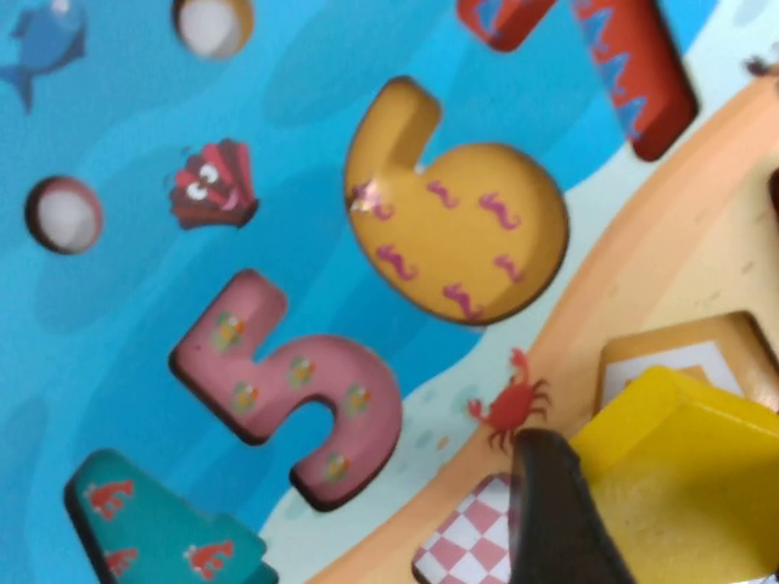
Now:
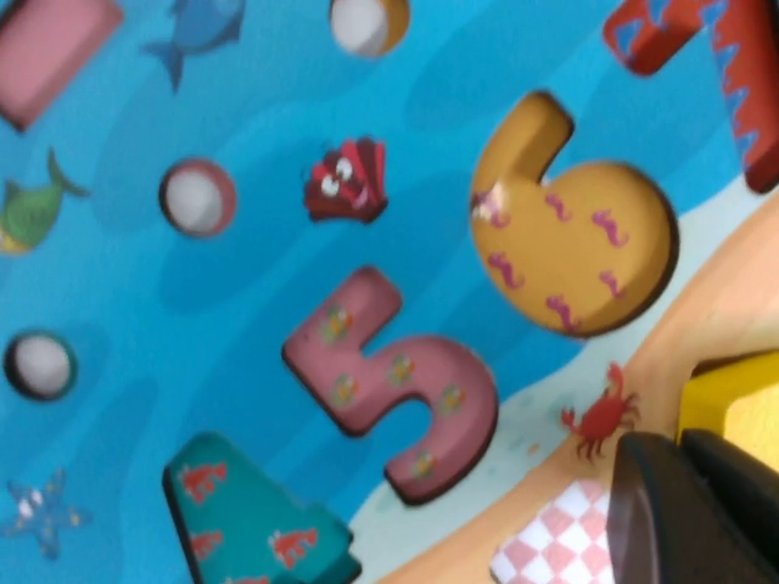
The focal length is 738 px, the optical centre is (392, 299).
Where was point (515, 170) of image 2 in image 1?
[392, 160]
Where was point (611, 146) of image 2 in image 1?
[486, 124]
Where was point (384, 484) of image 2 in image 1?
[291, 491]
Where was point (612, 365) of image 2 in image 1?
[515, 351]
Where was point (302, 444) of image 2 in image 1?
[206, 456]
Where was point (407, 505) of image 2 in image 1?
[318, 510]
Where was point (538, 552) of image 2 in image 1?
[467, 550]
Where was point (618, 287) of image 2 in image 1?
[516, 271]
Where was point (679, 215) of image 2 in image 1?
[566, 191]
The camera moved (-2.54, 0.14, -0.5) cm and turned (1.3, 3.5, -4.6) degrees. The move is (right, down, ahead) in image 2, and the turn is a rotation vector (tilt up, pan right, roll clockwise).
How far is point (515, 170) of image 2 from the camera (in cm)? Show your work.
Same point in image 1: (392, 160)
Lens distortion: small
With the camera's turn undone = (392, 160) rotated by (-1.3, -3.5, 4.6) degrees = (357, 176)
Disparity in x = 357 - 515 = -158 px
Pixels from centre = 357 - 392 = -35 px
Depth = (focal length × move right - pixels from centre × move ahead) / disparity = (738 × (-2.54) - (-35) × (-0.5)) / (-158) = (-1874.52 - 17.5) / (-158) = -1892.02 / (-158) = 12.0 cm
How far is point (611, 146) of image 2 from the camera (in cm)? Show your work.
Same point in image 1: (486, 124)
Lens distortion: small
With the camera's turn undone = (486, 124) rotated by (-1.3, -3.5, 4.6) degrees = (453, 149)
Disparity in x = 453 - 611 = -158 px
Pixels from centre = 453 - 392 = 61 px
Depth = (focal length × move right - pixels from centre × move ahead) / disparity = (738 × (-2.54) - 61 × (-0.5)) / (-158) = (-1874.52 - (-30.5)) / (-158) = -1844.02 / (-158) = 11.7 cm
